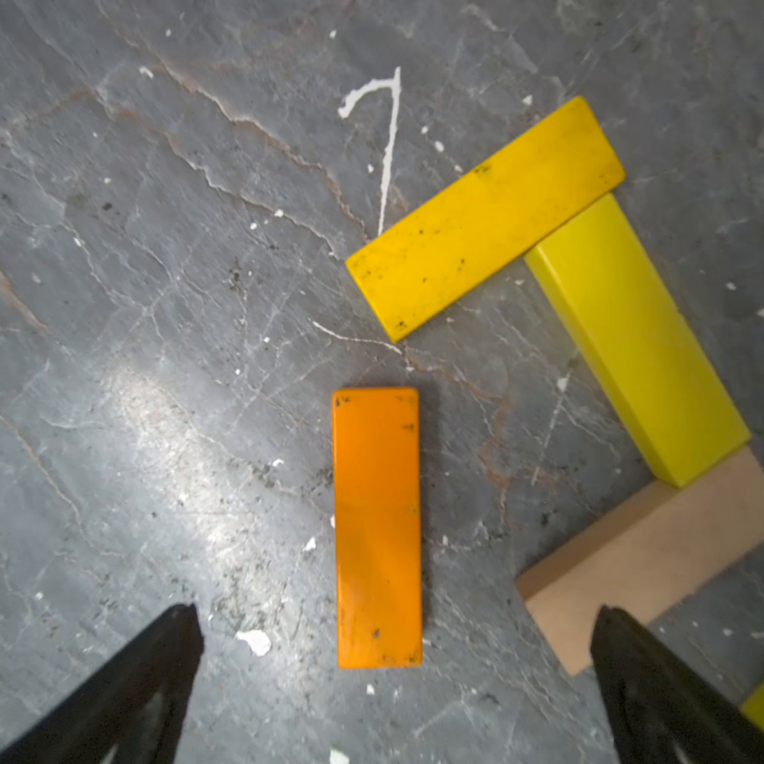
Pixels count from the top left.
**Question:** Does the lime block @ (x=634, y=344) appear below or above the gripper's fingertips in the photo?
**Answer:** above

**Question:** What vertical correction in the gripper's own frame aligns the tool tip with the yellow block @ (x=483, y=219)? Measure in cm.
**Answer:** up by 7.1

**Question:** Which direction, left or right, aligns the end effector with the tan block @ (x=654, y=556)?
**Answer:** right

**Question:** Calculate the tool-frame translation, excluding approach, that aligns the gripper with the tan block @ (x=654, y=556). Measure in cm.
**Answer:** right by 8.2; down by 2.3

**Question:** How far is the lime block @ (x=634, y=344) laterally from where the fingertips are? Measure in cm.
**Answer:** right by 7.3

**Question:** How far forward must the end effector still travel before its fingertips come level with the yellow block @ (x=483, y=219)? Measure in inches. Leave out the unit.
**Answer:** 3.1

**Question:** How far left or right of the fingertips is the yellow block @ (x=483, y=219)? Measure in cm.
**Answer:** right by 2.4

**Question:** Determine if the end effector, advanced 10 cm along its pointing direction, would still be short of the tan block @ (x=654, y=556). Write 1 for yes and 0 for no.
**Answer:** 0

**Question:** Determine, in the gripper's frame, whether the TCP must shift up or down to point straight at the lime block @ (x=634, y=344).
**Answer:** up

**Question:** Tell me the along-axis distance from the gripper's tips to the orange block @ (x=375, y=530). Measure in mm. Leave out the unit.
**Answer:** 42

